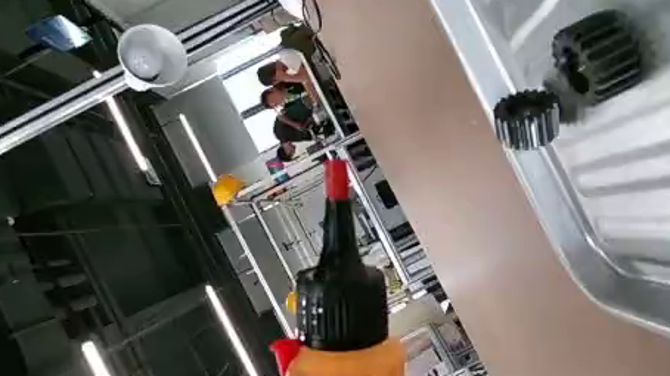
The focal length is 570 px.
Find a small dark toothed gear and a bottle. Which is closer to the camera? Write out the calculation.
Small dark toothed gear: pixel (524, 114), depth ≈ 19.3 cm
Bottle: pixel (344, 367), depth ≈ 12.2 cm
Compare the depths: 12.2 < 19.3
Answer: bottle
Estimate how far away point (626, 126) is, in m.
0.159
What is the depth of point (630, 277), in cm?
20.4
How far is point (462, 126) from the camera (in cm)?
35.8
